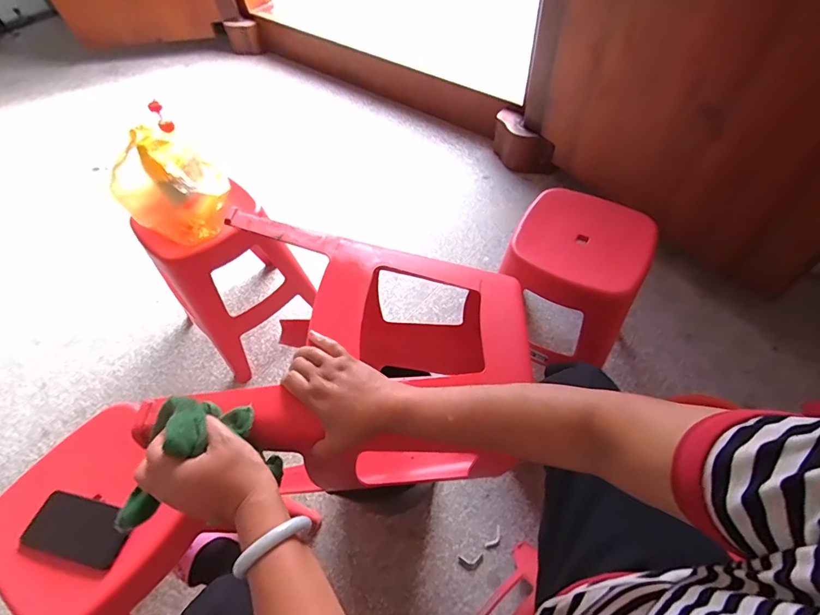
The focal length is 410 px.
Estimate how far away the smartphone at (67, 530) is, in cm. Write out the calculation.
Edge pixels: (35, 516), (125, 543)
Physical span parallel to the image plane ≈ 14.4 cm
Apparent span = sqrt((125 - 35)^2 + (543 - 516)^2) = 94 px
Depth = focal length * physical span / apparent span = 410 * 14.4 / 94 = 62.8 cm
